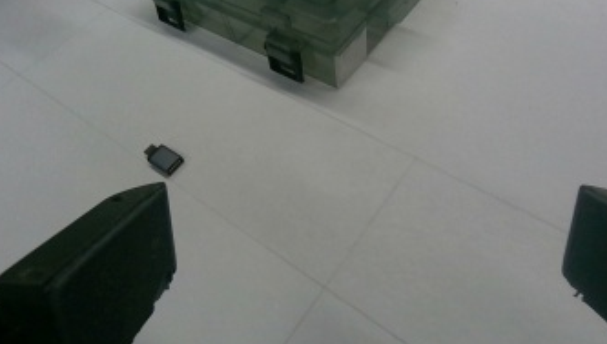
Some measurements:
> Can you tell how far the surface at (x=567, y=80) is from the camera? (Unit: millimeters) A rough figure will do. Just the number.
244
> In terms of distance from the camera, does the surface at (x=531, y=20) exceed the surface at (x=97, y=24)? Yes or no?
no
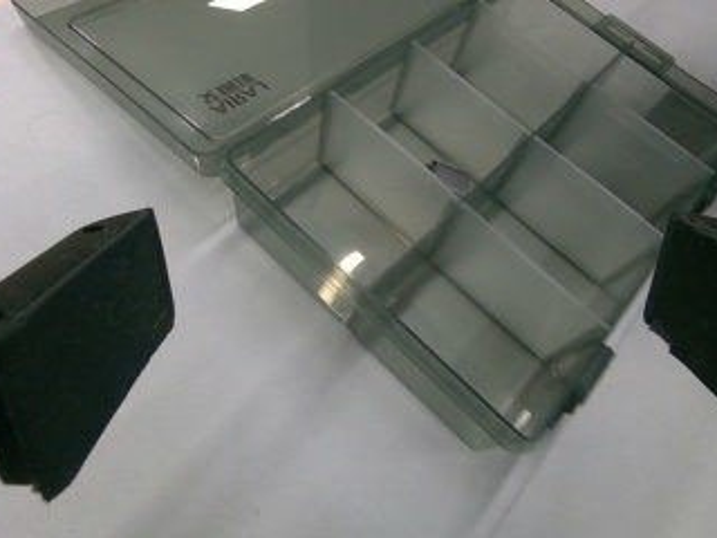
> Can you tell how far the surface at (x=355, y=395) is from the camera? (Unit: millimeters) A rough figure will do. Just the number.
172
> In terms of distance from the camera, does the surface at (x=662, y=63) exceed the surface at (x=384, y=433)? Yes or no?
yes
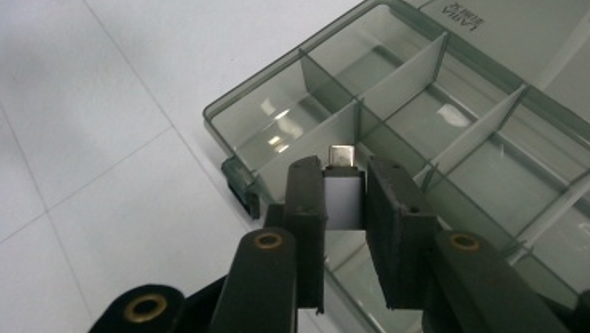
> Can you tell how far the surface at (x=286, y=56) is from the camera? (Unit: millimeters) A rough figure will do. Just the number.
190
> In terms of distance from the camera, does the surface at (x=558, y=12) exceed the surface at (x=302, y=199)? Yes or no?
yes
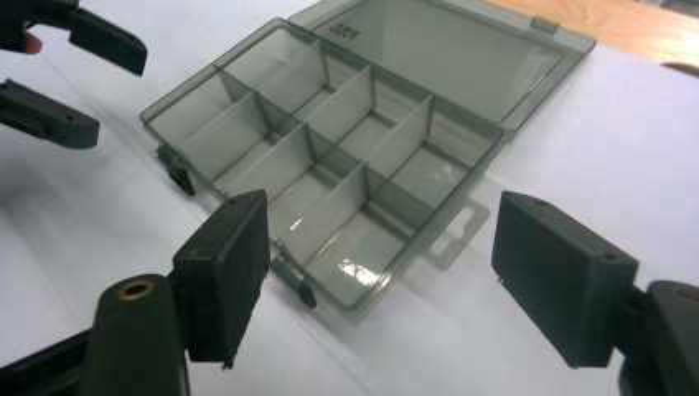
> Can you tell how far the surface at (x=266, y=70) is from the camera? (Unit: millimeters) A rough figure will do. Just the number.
299
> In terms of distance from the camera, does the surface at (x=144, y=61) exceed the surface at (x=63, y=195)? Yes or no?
no
